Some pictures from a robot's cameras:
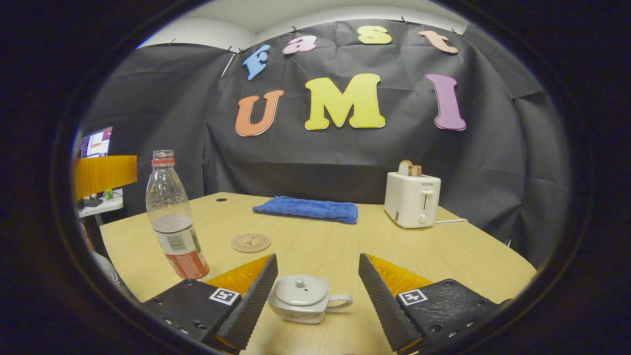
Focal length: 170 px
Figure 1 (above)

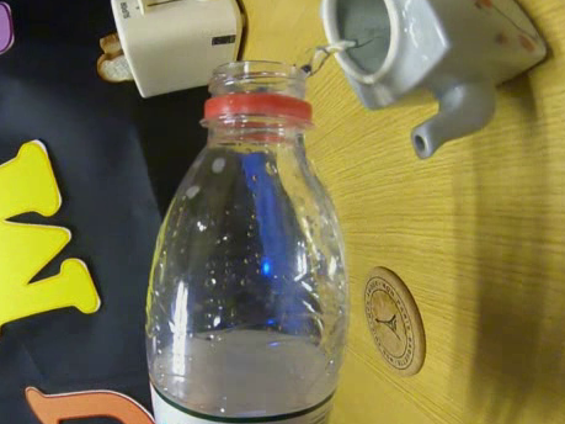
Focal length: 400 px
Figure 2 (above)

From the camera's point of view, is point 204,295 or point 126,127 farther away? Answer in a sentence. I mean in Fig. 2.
Between point 204,295 and point 126,127, the one that lies farther from the camera is point 126,127.
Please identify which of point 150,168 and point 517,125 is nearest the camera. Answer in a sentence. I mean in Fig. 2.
From the camera's viewpoint, the closer of point 150,168 and point 517,125 is point 517,125.
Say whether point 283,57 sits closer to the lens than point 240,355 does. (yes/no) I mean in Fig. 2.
No
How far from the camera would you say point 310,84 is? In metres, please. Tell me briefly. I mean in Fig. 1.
The depth of point 310,84 is 0.714 m.
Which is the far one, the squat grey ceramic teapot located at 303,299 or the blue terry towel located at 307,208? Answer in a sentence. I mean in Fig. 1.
Of the squat grey ceramic teapot located at 303,299 and the blue terry towel located at 307,208, the camera is farther from the blue terry towel.
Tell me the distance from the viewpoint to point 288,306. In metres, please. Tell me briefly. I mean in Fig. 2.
Along the camera's viewing axis, point 288,306 is 0.093 m out.
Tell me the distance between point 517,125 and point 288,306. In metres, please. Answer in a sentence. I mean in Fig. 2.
The direct distance between point 517,125 and point 288,306 works out to 0.155 m.
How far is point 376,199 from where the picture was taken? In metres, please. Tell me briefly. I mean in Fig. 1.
Point 376,199 lies at roughly 0.649 m from the camera.
